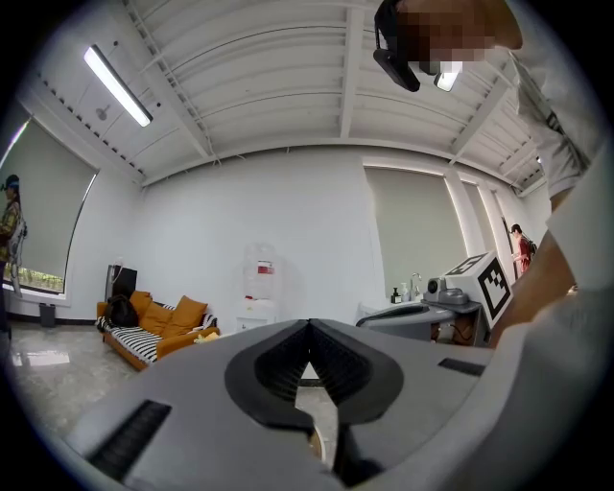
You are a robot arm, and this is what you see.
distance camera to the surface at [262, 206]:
159 centimeters
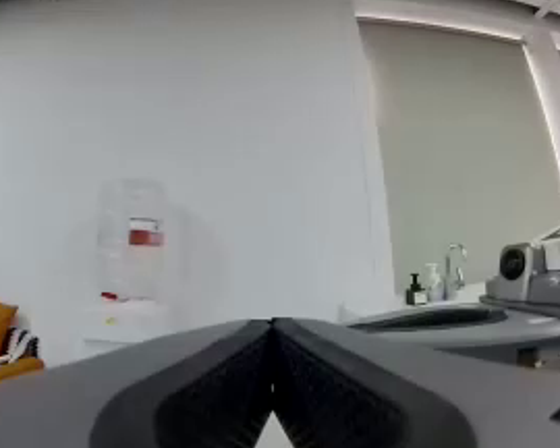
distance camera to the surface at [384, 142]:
164 centimeters
